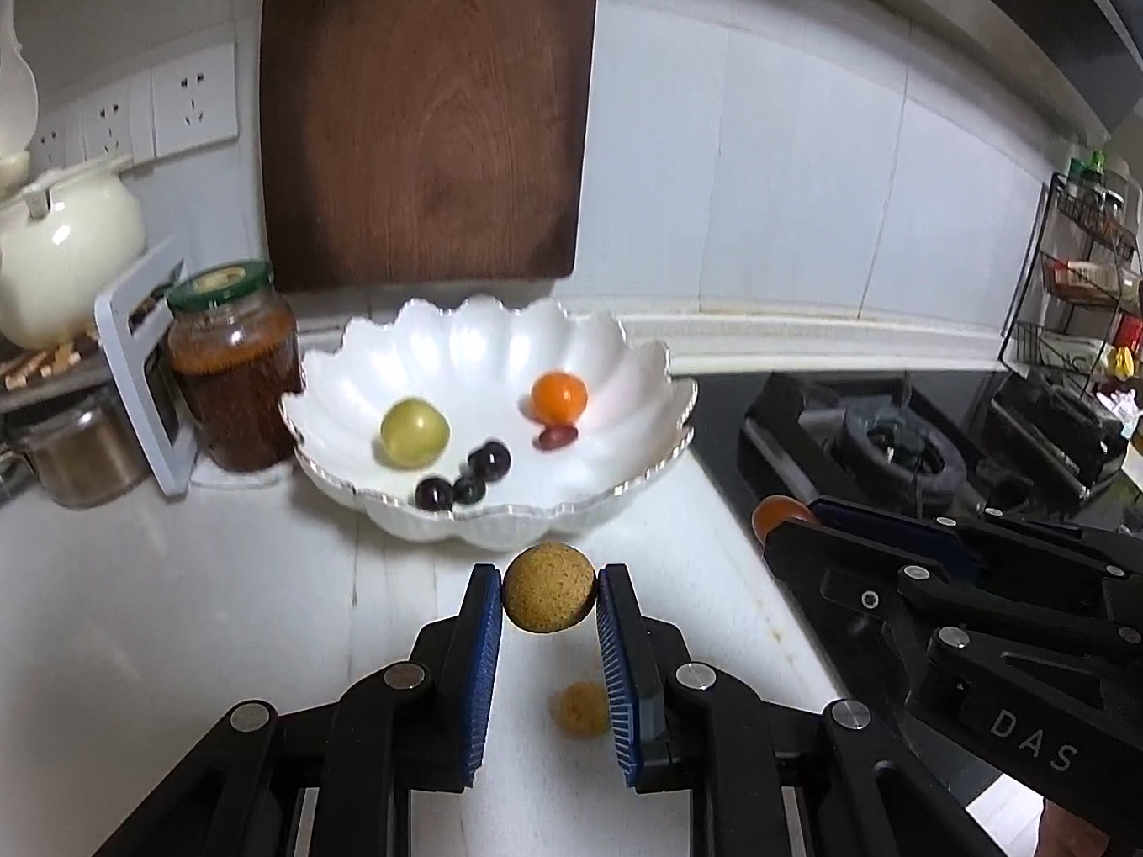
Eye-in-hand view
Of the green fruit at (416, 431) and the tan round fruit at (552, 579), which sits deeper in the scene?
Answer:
The green fruit.
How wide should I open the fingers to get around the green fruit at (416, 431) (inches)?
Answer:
About 1.8 inches.
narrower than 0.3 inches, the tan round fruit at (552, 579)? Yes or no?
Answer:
No.
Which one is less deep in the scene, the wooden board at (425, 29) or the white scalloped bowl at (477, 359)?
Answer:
The wooden board.
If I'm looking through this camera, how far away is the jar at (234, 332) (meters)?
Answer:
About 0.290 meters.
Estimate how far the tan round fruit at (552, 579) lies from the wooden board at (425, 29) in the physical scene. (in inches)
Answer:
About 15.7 inches.
